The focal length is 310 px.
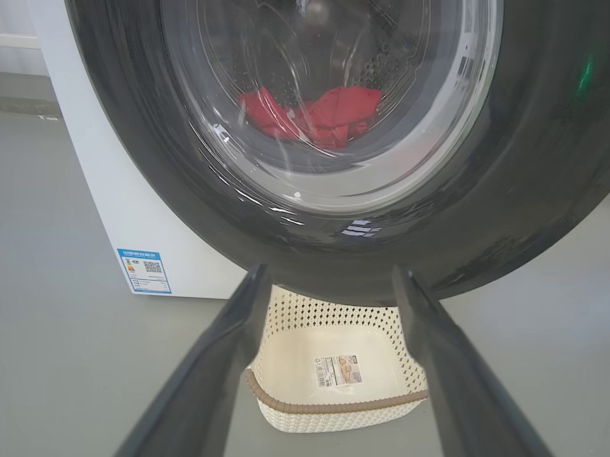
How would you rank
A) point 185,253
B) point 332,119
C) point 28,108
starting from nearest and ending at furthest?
1. point 332,119
2. point 185,253
3. point 28,108

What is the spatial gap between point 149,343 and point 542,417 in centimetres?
67.8

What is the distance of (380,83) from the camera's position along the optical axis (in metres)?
0.41

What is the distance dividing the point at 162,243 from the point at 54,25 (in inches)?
12.15

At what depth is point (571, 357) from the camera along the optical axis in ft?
1.88

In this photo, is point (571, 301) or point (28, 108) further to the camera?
point (28, 108)

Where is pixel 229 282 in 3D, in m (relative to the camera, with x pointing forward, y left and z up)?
(0.579, 0.135, -0.098)

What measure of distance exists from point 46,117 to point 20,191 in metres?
0.47

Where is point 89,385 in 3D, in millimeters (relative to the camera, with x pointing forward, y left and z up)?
(496, 328, -241)

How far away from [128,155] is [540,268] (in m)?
0.93

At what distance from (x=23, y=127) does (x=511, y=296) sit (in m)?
1.58

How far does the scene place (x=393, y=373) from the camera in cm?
52.5

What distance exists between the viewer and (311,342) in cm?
56.4

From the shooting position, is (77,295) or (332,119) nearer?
(332,119)

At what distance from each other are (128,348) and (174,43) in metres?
0.48

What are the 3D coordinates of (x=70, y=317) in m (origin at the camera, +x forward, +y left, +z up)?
(0.581, 0.418, -0.158)

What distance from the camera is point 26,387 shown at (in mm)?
485

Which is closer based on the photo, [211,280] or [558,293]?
[211,280]

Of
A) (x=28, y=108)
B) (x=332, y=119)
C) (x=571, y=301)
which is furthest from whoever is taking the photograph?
(x=28, y=108)

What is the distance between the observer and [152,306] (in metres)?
0.61

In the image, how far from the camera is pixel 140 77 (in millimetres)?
331

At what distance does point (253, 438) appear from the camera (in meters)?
0.45

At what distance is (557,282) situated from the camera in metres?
0.73
